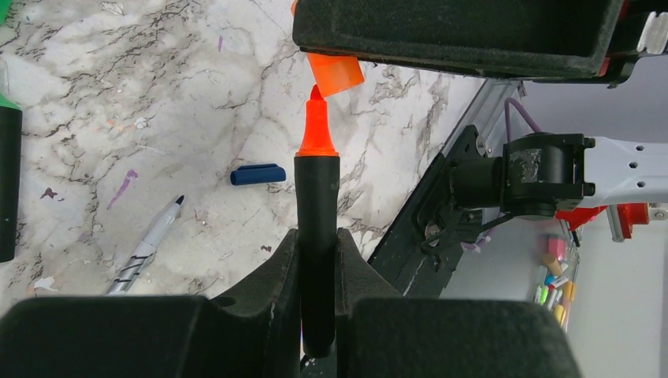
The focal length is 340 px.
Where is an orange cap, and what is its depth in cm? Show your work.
Pixel: (337, 70)
Edge pixels: (314, 75), (358, 61)
Apparent size = sqrt((358 - 314)**2 + (75 - 61)**2) = 46 px
Physical size ~ 1.5 cm
Distance = focal length * physical size / apparent size = 340 * 1.5 / 46 = 11.1 cm
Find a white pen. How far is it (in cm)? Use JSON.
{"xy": [142, 256], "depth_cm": 19.9}
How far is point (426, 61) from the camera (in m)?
0.099
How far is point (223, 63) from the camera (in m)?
0.247
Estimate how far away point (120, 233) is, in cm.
20.0
